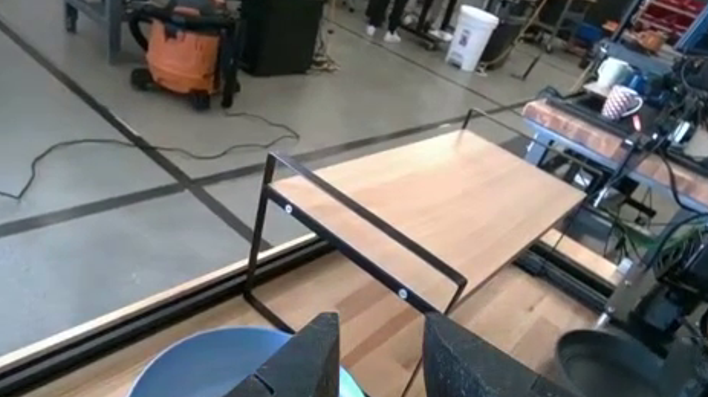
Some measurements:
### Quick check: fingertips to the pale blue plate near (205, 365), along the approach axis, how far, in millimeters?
That'd be 275 mm.

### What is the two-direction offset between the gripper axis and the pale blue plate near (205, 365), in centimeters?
The alignment correction needed for the pale blue plate near (205, 365) in the tool frame is 13.1 cm left and 18.7 cm down.

